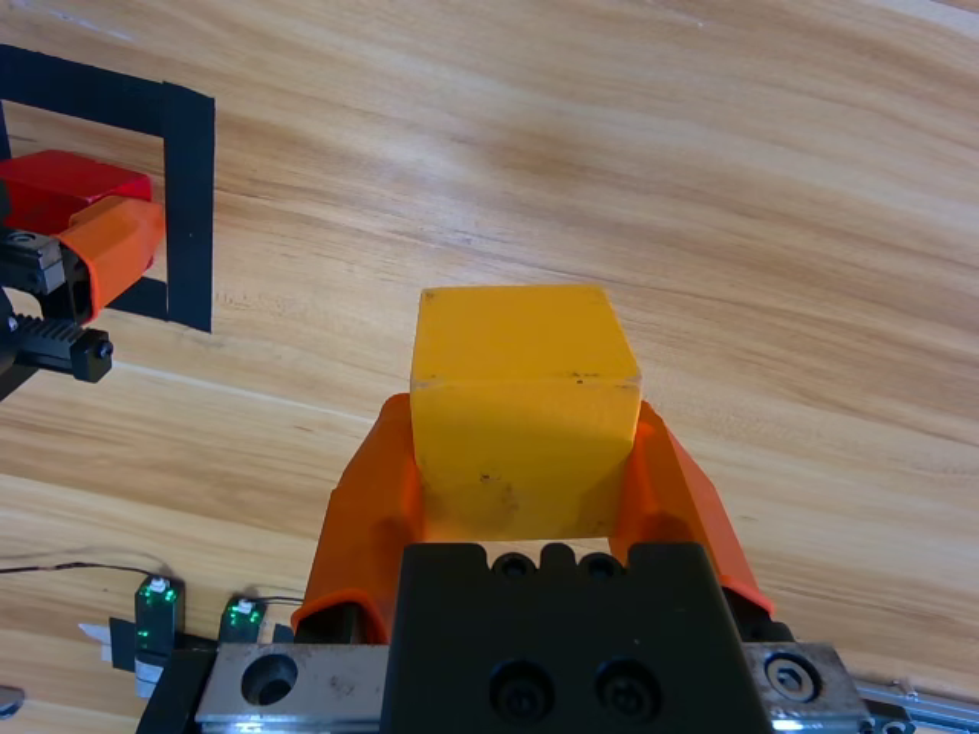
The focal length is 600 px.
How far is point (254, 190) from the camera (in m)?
0.242
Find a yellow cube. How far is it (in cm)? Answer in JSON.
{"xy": [525, 373], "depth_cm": 11.1}
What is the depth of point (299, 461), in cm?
31.1
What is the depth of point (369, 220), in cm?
24.6
